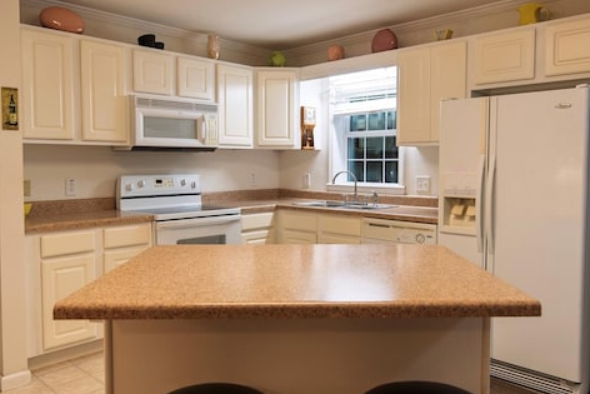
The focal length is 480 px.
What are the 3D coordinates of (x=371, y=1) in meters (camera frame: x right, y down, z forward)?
(0.56, -1.41, 3.46)

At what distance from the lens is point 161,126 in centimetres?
376

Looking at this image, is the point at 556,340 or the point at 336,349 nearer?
the point at 336,349

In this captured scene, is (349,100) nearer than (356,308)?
No

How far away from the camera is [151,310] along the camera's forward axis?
1.18 m

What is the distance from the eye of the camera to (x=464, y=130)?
115 inches

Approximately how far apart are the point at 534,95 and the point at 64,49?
2962 mm

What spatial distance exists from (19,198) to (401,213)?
2487 millimetres

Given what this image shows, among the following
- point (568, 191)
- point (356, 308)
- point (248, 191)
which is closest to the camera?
point (356, 308)

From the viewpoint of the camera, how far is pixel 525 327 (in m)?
2.72

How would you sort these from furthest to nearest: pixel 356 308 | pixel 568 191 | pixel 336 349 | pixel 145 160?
pixel 145 160 → pixel 568 191 → pixel 336 349 → pixel 356 308

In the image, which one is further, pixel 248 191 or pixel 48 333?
pixel 248 191

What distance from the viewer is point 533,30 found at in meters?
2.97

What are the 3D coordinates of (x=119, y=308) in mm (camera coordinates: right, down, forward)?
(-422, 267, 1183)

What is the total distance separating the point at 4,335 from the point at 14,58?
1.59 m

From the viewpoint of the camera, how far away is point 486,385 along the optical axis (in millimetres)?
1503

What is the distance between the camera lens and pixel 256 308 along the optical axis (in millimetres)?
1188

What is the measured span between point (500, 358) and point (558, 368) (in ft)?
1.05

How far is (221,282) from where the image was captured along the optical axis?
139 centimetres

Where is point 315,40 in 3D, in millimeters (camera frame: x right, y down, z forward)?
(199, -1500, 4608)

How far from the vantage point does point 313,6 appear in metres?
3.60

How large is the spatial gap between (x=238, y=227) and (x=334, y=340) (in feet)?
8.44

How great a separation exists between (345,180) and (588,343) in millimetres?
2525
